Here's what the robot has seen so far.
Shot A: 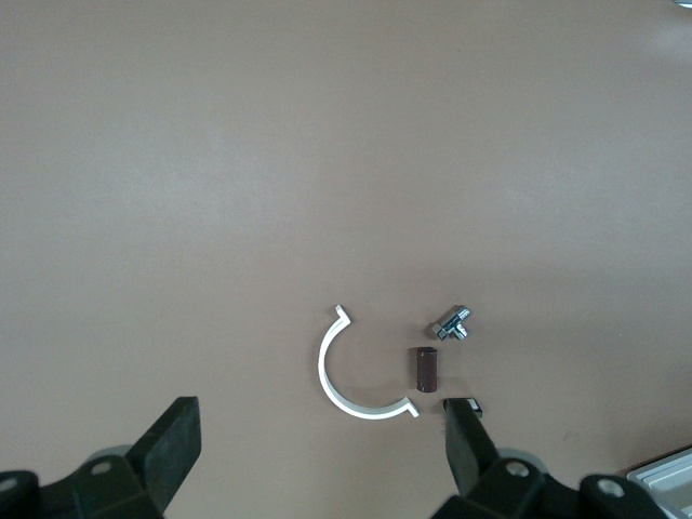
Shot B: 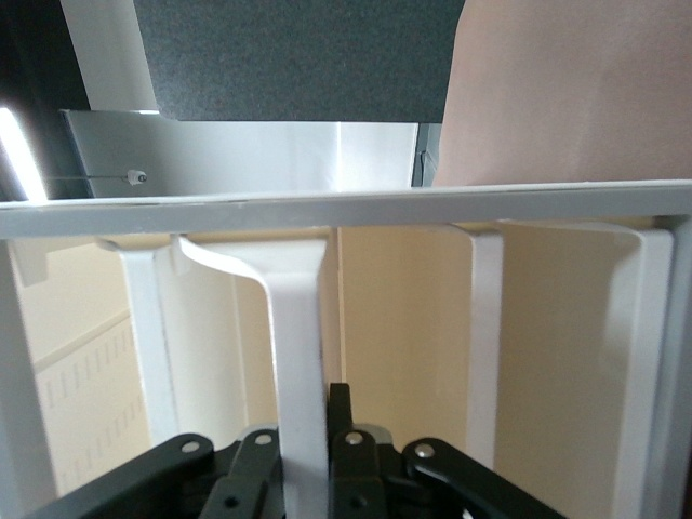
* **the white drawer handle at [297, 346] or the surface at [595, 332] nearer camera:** the white drawer handle at [297, 346]
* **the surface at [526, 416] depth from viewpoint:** 0.282 m
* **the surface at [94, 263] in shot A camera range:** 0.600 m
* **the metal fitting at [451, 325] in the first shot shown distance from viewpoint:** 0.605 m
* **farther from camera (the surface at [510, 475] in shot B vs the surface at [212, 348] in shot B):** the surface at [510, 475] in shot B
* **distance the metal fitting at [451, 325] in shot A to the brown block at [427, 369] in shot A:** 0.071 m
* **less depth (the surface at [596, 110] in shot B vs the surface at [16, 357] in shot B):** the surface at [16, 357] in shot B
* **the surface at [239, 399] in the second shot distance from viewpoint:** 0.244 m
